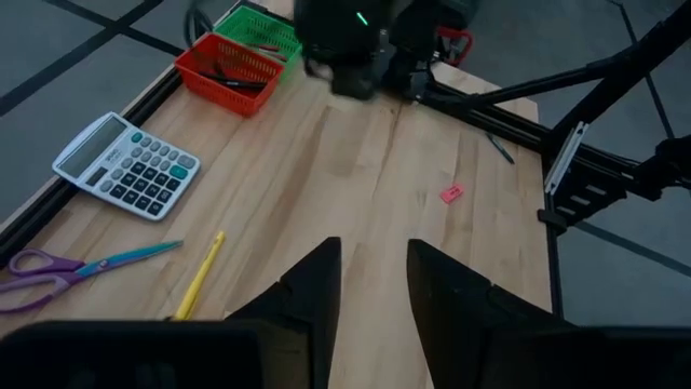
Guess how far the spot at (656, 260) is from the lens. About 76.7 in.
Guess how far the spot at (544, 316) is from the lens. About 2.4 in.
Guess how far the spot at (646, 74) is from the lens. About 23.1 in.
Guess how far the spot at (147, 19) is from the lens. About 74.8 in.
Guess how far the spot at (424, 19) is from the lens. About 25.0 in.
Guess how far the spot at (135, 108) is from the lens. About 21.4 in.
